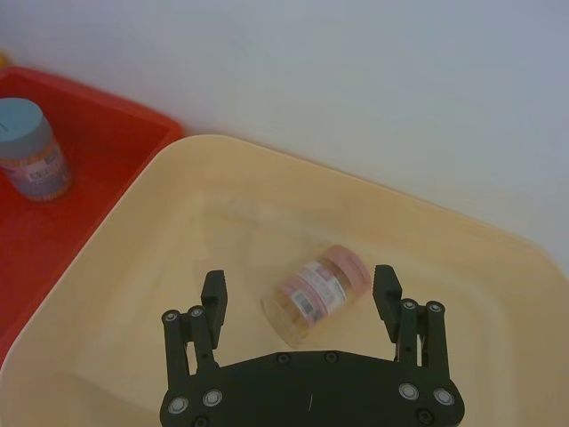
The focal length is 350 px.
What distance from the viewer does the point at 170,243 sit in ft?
1.037

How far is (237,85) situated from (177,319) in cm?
19.5

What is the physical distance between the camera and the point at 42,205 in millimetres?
312

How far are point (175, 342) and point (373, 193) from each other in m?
0.202

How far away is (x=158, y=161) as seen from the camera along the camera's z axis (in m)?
0.276

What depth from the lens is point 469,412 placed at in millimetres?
258

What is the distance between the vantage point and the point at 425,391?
3.96 inches

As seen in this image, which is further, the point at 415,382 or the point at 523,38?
the point at 523,38

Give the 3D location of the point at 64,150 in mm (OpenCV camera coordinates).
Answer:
(-223, -63, 348)

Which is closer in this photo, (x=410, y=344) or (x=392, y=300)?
(x=410, y=344)

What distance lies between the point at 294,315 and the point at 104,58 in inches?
10.72

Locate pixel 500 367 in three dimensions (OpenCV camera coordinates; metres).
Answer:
(0.173, 0.125, 0.279)

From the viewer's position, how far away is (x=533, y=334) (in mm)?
293

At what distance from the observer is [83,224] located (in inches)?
12.14

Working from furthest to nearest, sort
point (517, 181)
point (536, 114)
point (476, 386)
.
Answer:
1. point (476, 386)
2. point (517, 181)
3. point (536, 114)

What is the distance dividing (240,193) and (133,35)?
0.520ft

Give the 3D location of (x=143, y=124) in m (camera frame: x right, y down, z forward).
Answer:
(-0.128, -0.079, 0.311)

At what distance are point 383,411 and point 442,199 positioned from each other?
21.9 centimetres

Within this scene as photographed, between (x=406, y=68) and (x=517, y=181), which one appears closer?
(x=406, y=68)

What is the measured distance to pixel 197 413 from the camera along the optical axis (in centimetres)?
9.7

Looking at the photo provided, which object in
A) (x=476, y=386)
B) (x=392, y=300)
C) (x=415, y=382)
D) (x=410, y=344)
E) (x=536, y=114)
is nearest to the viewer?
(x=415, y=382)

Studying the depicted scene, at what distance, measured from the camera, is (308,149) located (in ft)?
0.967

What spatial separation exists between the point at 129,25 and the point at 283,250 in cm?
22.5
